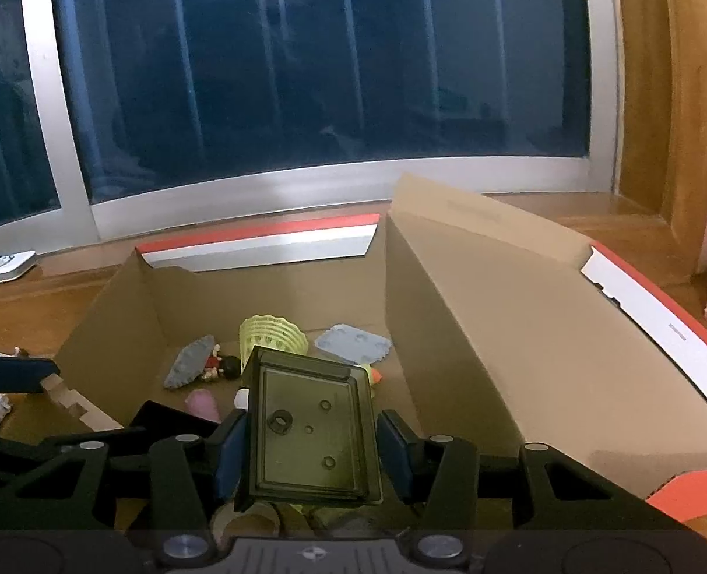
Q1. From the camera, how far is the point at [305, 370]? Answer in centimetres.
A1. 15.1 cm

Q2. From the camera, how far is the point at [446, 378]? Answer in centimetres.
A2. 25.1 cm

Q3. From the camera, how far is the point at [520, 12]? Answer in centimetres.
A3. 43.2 cm

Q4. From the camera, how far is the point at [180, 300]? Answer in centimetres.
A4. 40.8 cm

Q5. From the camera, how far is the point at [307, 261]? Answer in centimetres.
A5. 40.8 cm

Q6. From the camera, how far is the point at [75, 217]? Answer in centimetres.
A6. 46.3 cm

